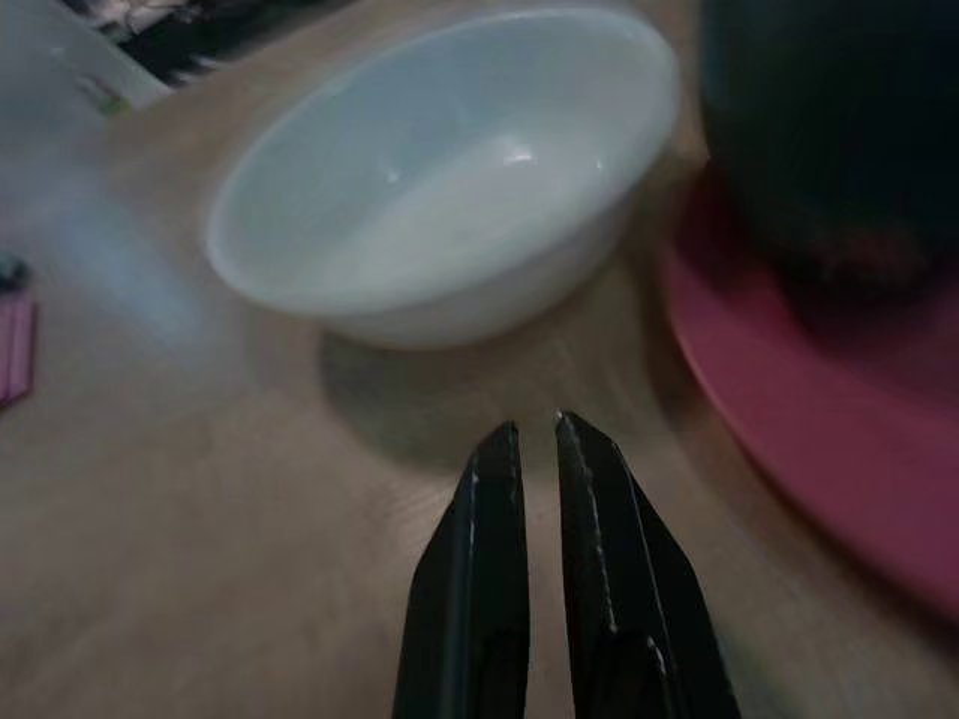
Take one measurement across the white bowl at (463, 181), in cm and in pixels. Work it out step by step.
Actual span ≈ 14.1 cm
Opposite edges: (240, 293), (676, 75)
Span in the image = √((676 − 240)² + (293 − 75)²) = 487 px
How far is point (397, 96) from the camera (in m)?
0.241
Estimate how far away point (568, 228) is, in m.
0.142
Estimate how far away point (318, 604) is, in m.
0.152
